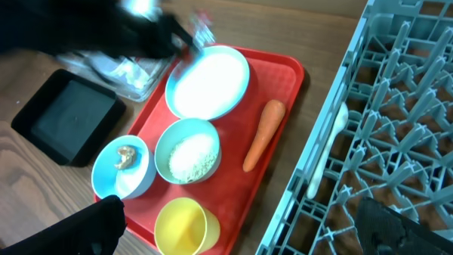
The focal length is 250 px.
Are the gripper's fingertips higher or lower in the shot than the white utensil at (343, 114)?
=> lower
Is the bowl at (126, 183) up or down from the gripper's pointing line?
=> down
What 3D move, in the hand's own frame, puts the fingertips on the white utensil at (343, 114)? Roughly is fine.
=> 16 centimeters to the right, 8 centimeters down, 27 centimeters forward
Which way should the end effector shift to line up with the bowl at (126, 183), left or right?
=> left
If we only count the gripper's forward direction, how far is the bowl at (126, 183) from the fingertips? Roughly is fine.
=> approx. 29 centimeters
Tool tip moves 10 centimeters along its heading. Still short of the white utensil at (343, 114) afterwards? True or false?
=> true
